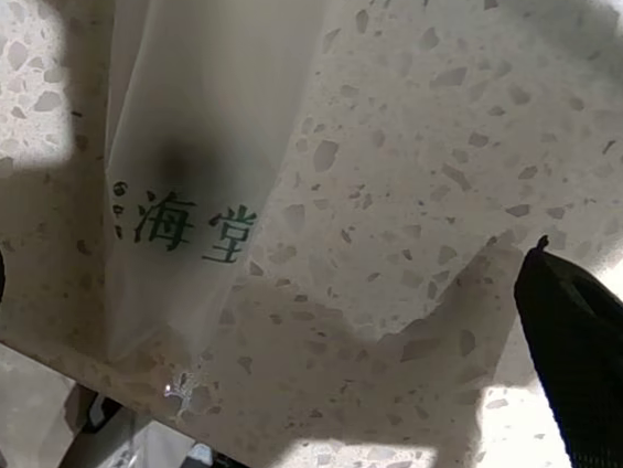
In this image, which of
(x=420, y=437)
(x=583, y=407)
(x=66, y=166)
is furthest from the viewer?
(x=420, y=437)

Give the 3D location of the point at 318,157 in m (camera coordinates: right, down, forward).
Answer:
(0.000, -0.013, 0.130)

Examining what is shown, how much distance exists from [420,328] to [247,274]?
35mm

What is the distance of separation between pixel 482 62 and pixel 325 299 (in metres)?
0.05

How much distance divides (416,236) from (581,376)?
4.1cm

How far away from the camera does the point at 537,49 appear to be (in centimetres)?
12.7

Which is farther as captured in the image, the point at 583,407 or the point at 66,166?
the point at 66,166

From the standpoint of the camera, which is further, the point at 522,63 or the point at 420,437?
the point at 420,437

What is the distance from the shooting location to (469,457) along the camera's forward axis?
6.09 inches

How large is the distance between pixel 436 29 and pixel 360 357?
0.06m

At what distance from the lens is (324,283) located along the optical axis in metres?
0.14

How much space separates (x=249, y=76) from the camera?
11.8 centimetres

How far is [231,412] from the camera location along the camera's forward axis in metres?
0.15

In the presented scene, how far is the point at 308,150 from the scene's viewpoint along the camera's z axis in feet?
0.43

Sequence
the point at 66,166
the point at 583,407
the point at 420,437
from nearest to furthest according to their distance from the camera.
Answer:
1. the point at 583,407
2. the point at 66,166
3. the point at 420,437

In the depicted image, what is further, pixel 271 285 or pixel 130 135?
pixel 271 285

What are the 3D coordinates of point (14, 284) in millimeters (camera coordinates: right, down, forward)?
(-59, 10, 135)

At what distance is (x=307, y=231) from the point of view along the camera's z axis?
13.5cm

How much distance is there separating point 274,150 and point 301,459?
0.07 metres

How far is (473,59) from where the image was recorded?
0.417 ft

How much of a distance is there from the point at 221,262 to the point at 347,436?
0.200 ft

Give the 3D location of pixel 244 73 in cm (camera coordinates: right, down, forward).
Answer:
(-1.1, -2.6, 11.8)

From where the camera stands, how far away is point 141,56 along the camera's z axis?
11.6cm
